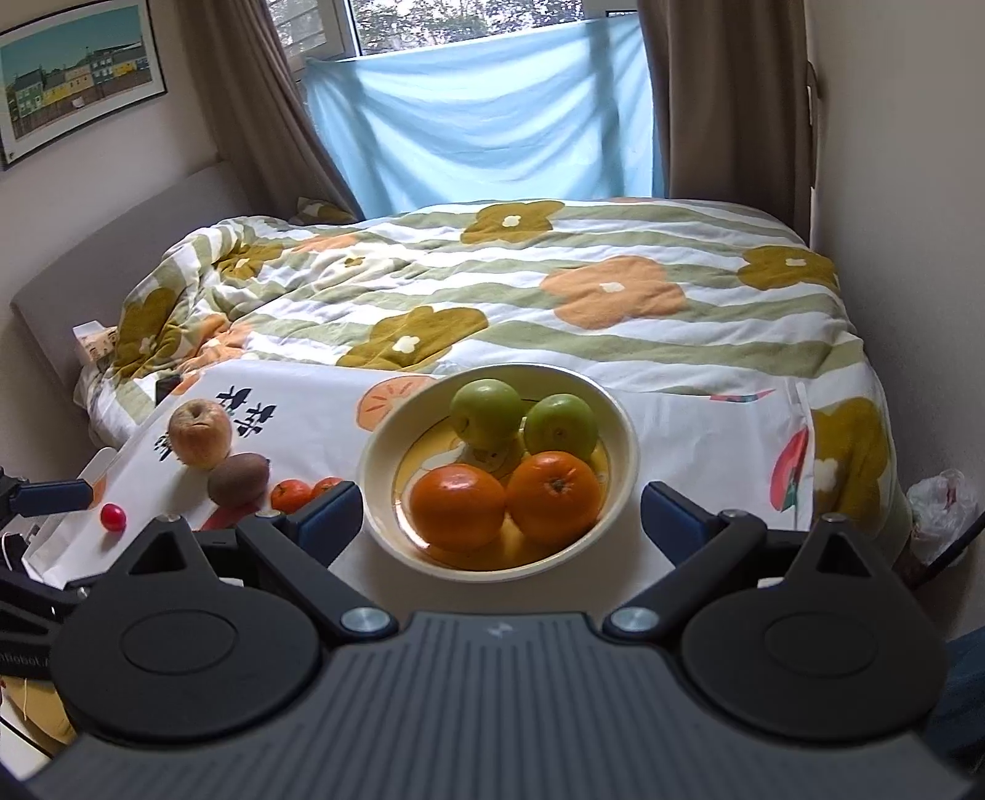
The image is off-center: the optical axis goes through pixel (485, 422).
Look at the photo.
Operator: in camera coordinates (x right, y down, z forward), what is the position of the kiwi? use cm.
Robot: [-22.5, 9.0, 34.6]
